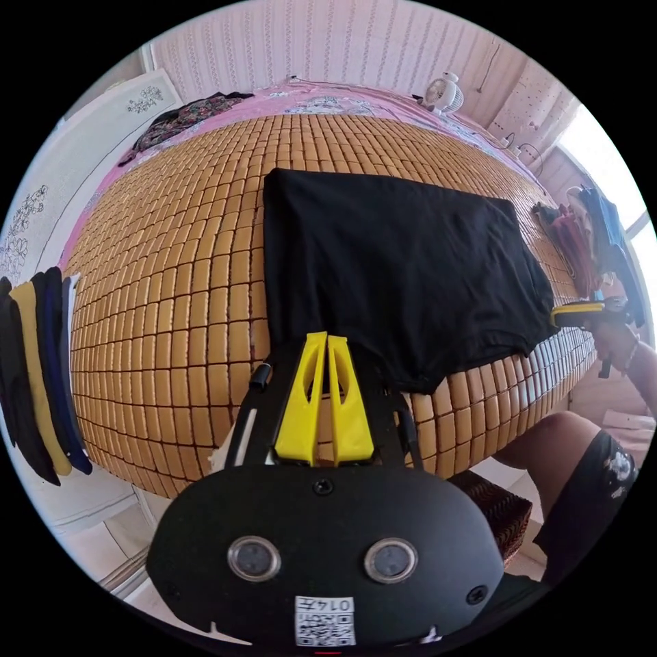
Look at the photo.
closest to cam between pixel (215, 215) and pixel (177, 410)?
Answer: Pixel (177, 410).
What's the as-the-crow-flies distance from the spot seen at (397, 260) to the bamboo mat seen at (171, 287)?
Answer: ~0.298m.
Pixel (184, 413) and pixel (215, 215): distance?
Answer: ~0.282m.
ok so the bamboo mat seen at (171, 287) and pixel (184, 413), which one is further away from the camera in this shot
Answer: The bamboo mat seen at (171, 287).
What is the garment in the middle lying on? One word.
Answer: mat
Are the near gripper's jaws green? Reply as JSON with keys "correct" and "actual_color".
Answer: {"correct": false, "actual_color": "yellow"}
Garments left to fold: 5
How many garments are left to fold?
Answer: 5 garments
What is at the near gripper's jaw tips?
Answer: a piece of black clothing
